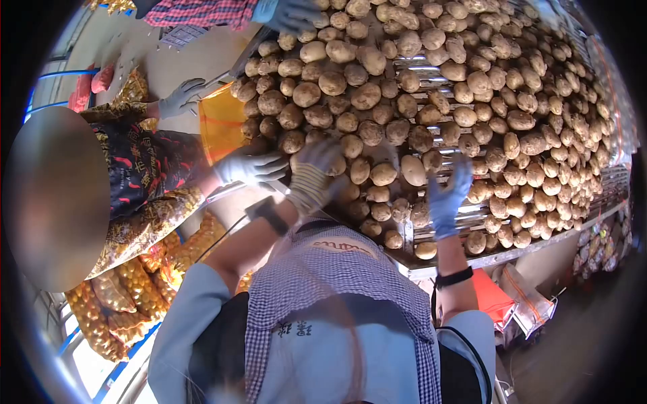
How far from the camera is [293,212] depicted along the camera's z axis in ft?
1.28

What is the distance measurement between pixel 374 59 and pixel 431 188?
30.1 cm

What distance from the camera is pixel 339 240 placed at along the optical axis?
1.092 feet

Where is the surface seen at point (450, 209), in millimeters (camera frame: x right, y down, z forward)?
(234, 18, 360)

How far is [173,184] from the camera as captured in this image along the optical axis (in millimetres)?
531

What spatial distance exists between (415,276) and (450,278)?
0.555 feet

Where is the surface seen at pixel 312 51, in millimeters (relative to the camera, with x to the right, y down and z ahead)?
(-44, -356, 399)

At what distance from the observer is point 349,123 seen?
0.44 metres

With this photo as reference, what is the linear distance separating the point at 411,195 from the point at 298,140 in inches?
12.30

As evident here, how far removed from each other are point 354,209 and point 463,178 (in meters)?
0.26

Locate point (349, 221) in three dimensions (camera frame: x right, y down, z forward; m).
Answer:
(0.046, 0.052, 0.516)

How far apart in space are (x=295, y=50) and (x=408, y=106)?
13.78 inches

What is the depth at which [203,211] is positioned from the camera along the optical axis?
4.694 ft

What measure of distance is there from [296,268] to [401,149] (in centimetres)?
37.9

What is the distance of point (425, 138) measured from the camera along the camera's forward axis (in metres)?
0.41

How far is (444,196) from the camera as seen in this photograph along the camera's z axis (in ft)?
1.17

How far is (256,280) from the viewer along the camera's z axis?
21.7 cm

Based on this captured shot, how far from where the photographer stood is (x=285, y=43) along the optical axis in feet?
1.32
